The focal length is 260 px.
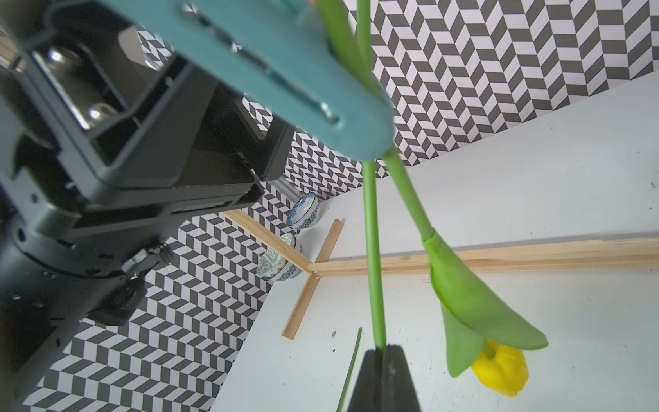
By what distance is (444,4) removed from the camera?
36.5 centimetres

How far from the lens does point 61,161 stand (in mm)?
97

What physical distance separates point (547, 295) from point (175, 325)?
0.735 metres

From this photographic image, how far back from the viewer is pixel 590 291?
226 millimetres

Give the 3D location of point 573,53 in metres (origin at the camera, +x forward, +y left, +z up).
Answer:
(0.330, -0.350, 0.205)

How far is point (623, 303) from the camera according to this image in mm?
204

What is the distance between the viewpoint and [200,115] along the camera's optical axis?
10.3 cm

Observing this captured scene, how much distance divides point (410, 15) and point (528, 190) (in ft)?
1.002

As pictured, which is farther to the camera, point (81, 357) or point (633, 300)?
point (81, 357)

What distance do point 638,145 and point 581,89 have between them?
13.9cm

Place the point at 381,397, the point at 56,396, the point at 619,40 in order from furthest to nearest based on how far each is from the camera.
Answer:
the point at 56,396 > the point at 619,40 > the point at 381,397

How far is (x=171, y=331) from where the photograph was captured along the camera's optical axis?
656 millimetres

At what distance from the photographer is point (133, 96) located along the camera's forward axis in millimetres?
103

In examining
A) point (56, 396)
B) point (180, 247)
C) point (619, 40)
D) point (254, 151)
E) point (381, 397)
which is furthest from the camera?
point (180, 247)

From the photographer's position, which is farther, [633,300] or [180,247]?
[180,247]

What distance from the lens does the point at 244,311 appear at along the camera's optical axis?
76.2cm

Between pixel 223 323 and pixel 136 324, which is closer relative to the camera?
pixel 136 324

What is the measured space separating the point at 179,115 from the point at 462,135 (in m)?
0.518

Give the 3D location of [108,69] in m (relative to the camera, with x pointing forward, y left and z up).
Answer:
(0.104, 0.076, 0.044)

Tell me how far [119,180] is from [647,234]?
396 millimetres

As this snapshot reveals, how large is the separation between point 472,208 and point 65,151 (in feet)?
1.418

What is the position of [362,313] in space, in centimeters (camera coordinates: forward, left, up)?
(42.8, -5.7, -16.7)

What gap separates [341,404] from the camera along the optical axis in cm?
36.4
